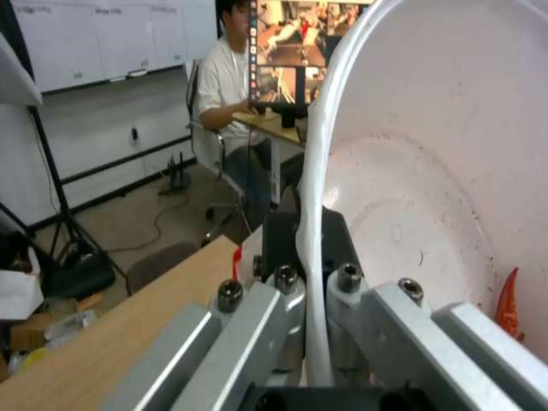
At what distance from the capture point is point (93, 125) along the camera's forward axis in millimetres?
2405

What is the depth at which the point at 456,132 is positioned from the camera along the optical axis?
22.0cm

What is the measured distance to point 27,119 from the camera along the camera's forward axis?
206.9 centimetres

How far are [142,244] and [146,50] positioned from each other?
4.185ft

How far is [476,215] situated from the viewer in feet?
0.742

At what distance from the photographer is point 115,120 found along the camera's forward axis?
252.4 cm

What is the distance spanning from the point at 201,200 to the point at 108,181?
0.855m

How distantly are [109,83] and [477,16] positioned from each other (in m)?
2.643

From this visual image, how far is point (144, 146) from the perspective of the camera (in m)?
2.782

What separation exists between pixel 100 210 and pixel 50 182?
1.346 ft

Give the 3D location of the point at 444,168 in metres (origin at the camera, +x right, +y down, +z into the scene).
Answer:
(0.143, -0.024, 0.229)

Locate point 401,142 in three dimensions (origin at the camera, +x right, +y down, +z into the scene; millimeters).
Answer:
(105, -39, 225)

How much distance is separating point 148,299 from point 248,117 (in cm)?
105.6

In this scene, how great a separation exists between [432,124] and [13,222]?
2868 millimetres

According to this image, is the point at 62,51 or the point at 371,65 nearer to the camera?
the point at 371,65

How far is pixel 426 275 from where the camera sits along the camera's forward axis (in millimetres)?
216

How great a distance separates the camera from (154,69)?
2.496 m

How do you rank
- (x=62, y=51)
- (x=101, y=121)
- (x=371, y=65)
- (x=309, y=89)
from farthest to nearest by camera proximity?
(x=101, y=121) > (x=62, y=51) > (x=309, y=89) > (x=371, y=65)

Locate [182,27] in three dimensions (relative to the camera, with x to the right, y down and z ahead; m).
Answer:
(-0.852, -1.288, 2.631)

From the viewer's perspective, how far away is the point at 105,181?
2.558m

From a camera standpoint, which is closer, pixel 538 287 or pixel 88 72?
pixel 538 287

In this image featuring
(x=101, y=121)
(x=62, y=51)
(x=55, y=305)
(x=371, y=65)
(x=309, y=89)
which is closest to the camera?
(x=371, y=65)

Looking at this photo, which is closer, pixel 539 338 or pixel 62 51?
pixel 539 338
